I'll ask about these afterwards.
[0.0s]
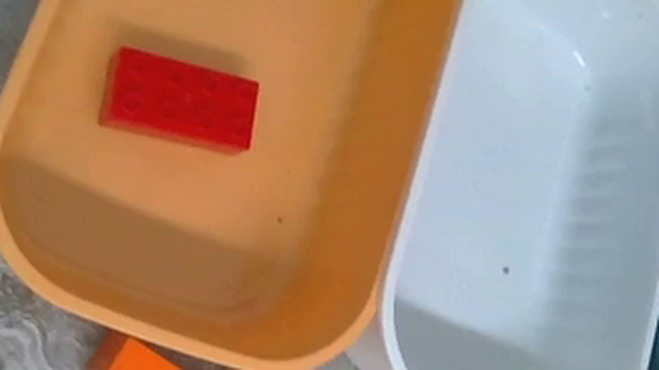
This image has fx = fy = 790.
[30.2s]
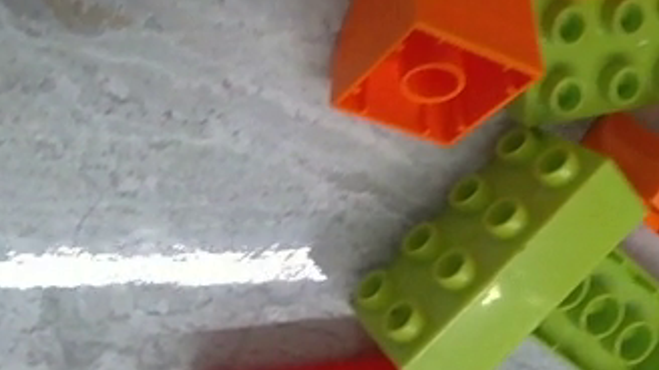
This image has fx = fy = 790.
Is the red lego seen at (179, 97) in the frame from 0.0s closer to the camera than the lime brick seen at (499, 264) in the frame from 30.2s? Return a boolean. false
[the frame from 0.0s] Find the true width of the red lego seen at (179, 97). 1.3 inches
